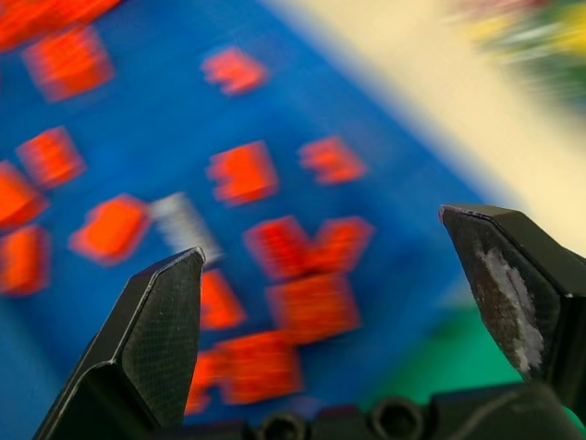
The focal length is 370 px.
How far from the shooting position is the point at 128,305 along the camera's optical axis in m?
0.071

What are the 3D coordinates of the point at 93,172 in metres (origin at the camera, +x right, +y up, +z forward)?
(-0.111, 0.027, 0.200)

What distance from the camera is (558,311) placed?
0.061 metres

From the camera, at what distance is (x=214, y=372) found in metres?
0.163

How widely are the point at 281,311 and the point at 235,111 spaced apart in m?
0.122

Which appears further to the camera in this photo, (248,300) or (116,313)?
(248,300)

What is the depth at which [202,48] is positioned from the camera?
0.768 ft

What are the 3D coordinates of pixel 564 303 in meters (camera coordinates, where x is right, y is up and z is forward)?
(0.045, -0.014, 0.060)

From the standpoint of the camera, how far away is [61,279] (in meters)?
0.178

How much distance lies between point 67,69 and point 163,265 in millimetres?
206

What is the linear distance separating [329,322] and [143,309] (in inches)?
4.74

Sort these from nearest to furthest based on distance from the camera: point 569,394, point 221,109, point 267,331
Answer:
point 569,394 → point 267,331 → point 221,109

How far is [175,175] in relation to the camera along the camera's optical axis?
202 millimetres

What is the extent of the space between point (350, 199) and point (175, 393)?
0.489 ft

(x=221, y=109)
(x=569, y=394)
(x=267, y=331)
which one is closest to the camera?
(x=569, y=394)

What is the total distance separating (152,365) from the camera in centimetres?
7.0

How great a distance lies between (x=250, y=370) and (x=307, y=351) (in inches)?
1.08

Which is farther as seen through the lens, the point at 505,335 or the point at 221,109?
the point at 221,109

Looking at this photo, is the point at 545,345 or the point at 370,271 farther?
the point at 370,271

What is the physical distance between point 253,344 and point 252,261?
0.041 meters

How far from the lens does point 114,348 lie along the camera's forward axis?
0.062m

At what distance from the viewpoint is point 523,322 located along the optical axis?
0.234 feet

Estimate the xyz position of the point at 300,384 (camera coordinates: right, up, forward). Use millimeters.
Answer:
(4, -75, 165)
